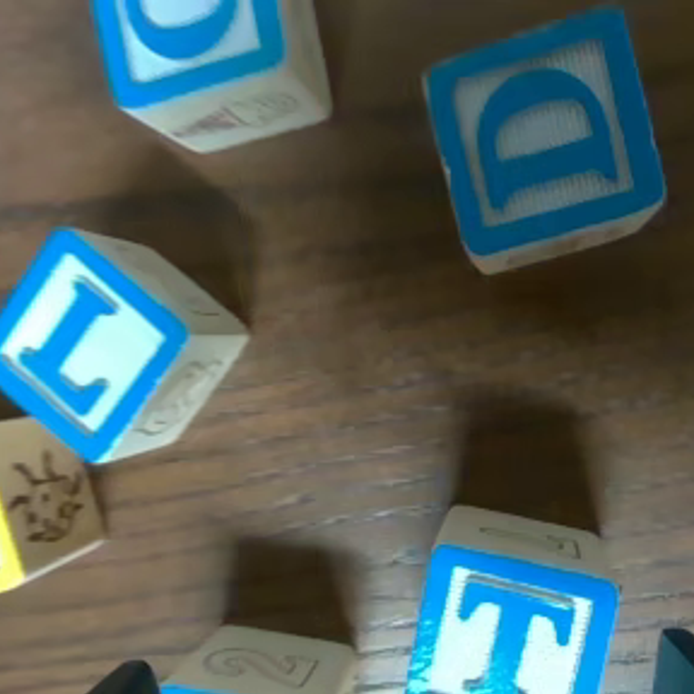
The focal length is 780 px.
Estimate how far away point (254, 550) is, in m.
0.163
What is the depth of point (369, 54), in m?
0.149
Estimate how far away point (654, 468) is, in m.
0.148
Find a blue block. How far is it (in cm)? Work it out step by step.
Pixel: (519, 615)
Edge pixels: (418, 626), (603, 669)
Apparent size = sqrt((603 - 418)**2 + (669 - 626)**2) = 190 px
Physical size ~ 3.0 cm
Distance = focal length * physical size / apparent size = 780 * 3.0 / 190 = 12.3 cm
